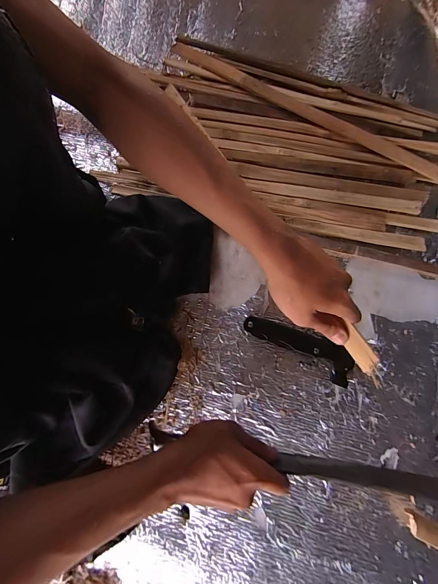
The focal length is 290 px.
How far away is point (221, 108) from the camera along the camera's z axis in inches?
19.29

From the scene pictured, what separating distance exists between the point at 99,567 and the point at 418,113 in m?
0.841

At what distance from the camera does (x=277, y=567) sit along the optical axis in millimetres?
441

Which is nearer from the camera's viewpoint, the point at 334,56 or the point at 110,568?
the point at 110,568

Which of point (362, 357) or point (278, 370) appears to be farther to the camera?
point (278, 370)

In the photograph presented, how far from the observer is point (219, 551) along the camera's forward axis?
17.59 inches

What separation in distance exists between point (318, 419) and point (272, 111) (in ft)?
1.639

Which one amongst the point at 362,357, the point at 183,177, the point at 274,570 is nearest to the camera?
the point at 183,177

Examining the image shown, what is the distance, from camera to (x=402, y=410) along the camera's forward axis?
44.5cm

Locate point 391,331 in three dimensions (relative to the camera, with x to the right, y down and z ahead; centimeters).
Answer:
(24.9, 4.6, 45.1)

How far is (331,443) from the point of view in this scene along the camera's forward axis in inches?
17.56

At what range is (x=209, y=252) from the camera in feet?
1.493

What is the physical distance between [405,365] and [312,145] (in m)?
0.370

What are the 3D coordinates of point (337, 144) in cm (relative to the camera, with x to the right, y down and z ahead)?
(20.5, -26.1, 47.6)

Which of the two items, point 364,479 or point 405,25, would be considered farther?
point 405,25

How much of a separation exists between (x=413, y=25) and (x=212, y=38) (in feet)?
1.359

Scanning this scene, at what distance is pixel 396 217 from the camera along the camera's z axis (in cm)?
46.2

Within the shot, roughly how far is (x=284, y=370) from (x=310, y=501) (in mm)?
158

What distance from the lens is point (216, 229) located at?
482 mm

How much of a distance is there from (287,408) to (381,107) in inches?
20.86

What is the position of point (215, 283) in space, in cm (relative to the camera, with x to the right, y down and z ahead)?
(-0.7, -2.4, 48.6)

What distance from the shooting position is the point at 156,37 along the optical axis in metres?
0.514

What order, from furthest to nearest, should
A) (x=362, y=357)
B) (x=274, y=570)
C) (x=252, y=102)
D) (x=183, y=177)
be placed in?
(x=252, y=102), (x=274, y=570), (x=362, y=357), (x=183, y=177)
